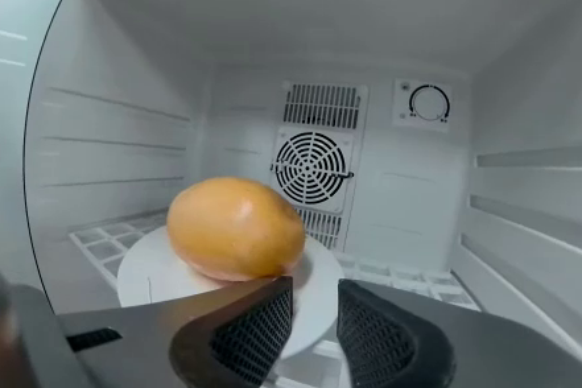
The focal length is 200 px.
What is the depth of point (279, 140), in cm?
22.5
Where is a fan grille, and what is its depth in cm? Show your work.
Pixel: (310, 168)
Edges: (275, 168), (346, 168)
Size in pixels = 346 - 275 = 71 px
Actual size ≈ 8.1 cm
Depth = focal length · actual size / size in pixels = 200 · 8.1 / 71 = 22.8 cm
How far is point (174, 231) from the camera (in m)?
0.10
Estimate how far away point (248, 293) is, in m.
0.08
